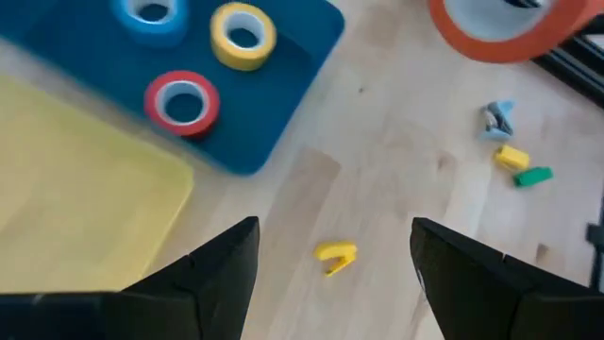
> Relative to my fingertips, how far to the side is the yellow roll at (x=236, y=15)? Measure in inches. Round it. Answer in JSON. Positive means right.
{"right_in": -3}
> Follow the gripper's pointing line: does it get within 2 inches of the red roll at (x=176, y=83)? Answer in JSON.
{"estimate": false}
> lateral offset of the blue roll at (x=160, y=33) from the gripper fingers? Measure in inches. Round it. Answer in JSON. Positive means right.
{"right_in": -6}
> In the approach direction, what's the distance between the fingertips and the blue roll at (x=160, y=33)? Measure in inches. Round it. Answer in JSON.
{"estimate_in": 8}
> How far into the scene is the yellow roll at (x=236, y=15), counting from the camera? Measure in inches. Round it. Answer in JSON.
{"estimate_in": 12}
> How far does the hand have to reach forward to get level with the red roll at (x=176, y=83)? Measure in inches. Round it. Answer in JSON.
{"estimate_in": 8}
